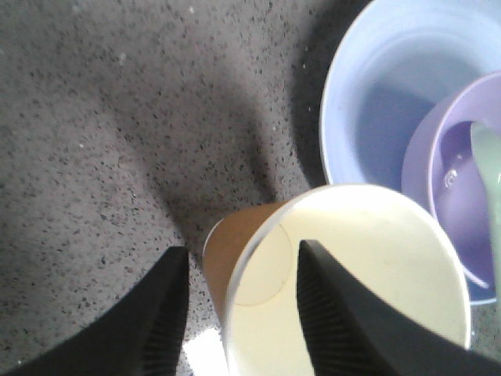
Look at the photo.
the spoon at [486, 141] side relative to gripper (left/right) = right
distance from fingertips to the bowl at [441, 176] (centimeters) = 21
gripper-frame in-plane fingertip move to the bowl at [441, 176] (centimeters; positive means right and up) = [14, -3]
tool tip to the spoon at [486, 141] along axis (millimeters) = 168
